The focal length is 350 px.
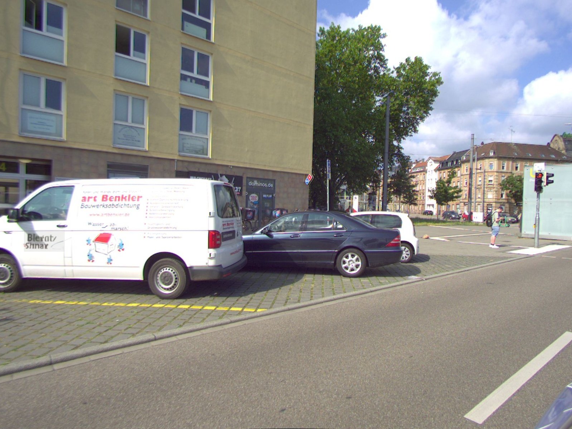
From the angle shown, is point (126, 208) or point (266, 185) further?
point (266, 185)

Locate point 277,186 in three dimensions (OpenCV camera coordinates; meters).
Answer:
(-0.46, -1.54, 20.07)

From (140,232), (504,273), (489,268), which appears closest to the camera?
(140,232)

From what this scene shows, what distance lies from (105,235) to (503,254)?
1240 cm

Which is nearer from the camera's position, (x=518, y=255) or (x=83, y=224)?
(x=83, y=224)

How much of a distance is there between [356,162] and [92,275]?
94.7ft

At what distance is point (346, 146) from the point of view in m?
28.8

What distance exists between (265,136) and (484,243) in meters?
12.2

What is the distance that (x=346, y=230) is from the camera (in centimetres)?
771

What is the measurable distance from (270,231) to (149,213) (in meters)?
3.25

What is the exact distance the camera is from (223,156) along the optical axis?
17.8m

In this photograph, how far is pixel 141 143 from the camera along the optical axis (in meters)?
15.2

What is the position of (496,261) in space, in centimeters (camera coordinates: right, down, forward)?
(628, 134, 1047)

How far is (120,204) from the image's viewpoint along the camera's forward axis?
5.66 meters

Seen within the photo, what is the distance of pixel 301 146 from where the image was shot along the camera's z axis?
2094 cm

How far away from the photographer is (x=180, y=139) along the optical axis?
54.3 ft

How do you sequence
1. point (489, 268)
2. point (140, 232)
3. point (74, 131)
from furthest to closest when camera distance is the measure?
point (74, 131)
point (489, 268)
point (140, 232)

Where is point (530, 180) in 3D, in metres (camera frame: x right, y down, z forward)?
(14.40, -1.96, 20.59)

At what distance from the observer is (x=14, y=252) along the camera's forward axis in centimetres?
573

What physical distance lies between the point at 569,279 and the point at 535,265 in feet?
7.53

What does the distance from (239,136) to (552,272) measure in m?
14.2

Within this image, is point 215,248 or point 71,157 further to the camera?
point 71,157

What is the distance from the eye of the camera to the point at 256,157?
1900 centimetres
